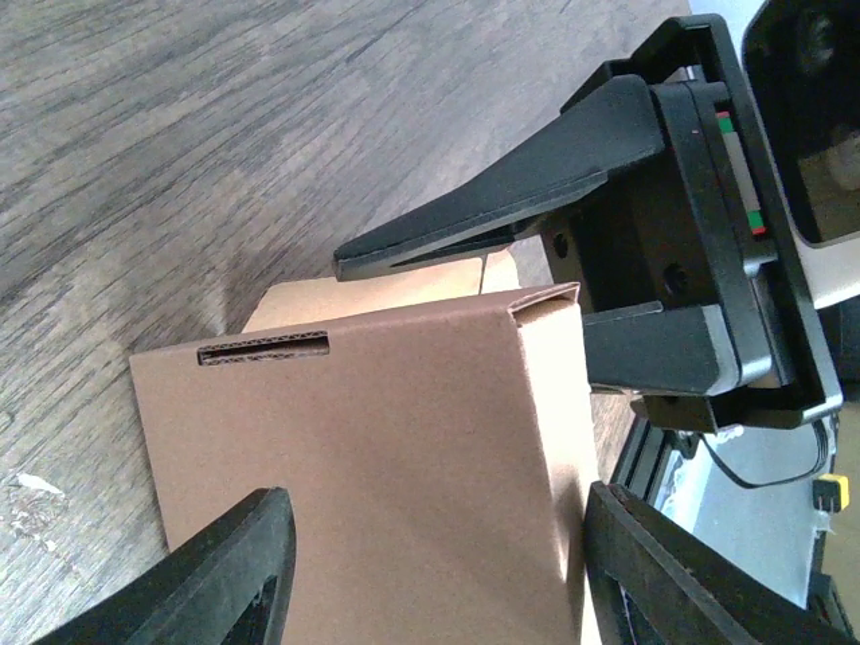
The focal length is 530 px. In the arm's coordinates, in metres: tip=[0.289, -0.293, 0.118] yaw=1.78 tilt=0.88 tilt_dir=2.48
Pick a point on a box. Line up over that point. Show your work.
Box: pixel (422, 430)
Spot straight below the gripper: (438, 518)
Error right in the picture ≈ -0.006 m
Error up in the picture ≈ 0.016 m
Picture right, in the arm's axes = (cos(yaw), sin(yaw)) = (cos(1.78), sin(1.78)) = (-0.208, 0.978)
Picture up, in the arm's axes = (-sin(yaw), cos(yaw)) = (-0.978, -0.208)
Move = error right × picture right + error up × picture up = -0.006 × (-0.208, 0.978) + 0.016 × (-0.978, -0.208) = (-0.014, -0.009) m
Goal = tip + move = (0.289, -0.293) + (-0.014, -0.009) = (0.275, -0.302) m
Distance to move = √((-0.014)² + (-0.009)²) = 0.017 m
Lined up before moving (within 0.02 m)? 0.017 < 0.02, so yes
